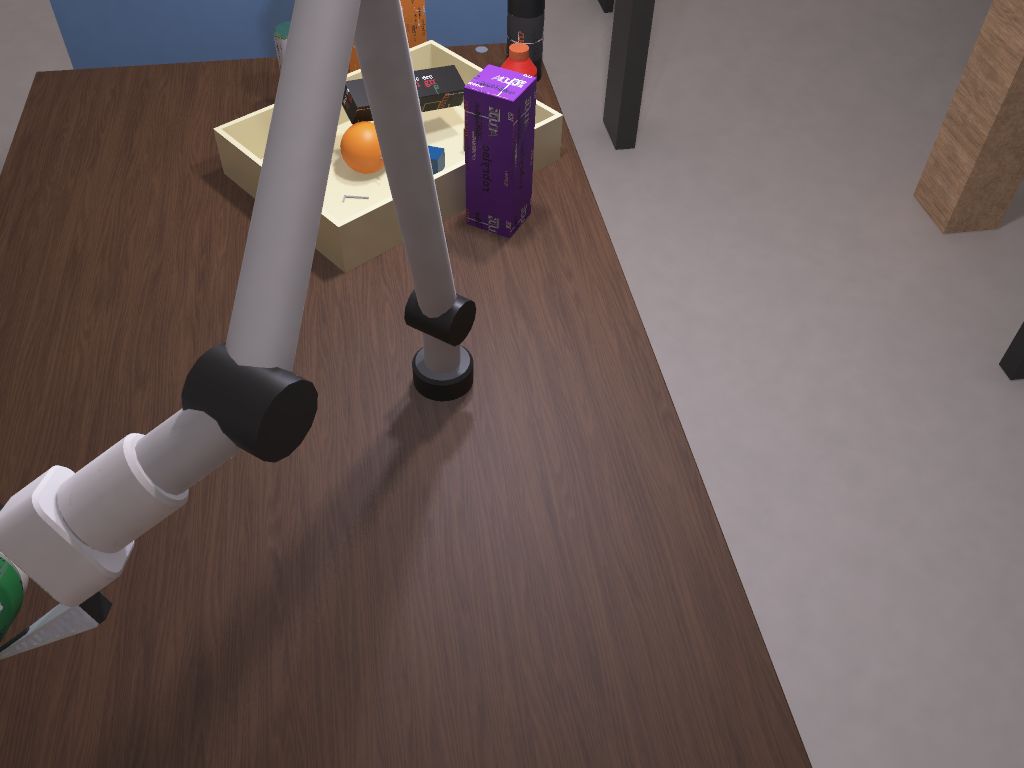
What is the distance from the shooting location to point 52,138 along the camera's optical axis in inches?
55.86

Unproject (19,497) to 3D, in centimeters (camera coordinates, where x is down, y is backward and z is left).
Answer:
(6.8, -55.7, 29.6)

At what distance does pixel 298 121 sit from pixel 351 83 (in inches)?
31.25

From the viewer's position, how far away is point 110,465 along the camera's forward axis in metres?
0.544

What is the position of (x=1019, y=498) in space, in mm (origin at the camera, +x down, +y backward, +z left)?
(248, -2008, -1099)

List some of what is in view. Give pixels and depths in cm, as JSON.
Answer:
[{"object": "box", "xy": [499, 149], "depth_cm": 118.1}]

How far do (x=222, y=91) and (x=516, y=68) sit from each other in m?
0.496

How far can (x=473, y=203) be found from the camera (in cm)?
126.4

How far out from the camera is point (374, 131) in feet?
4.333

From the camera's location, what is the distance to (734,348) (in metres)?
2.302

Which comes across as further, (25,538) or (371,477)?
(371,477)

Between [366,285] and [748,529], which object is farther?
[748,529]

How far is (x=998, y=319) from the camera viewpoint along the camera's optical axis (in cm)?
239.5

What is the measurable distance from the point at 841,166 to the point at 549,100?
1.647 metres

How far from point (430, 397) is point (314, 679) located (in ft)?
1.144

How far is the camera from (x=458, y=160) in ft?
4.583

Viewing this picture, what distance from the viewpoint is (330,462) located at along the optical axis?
100.7 cm

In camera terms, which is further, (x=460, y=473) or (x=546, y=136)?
(x=546, y=136)
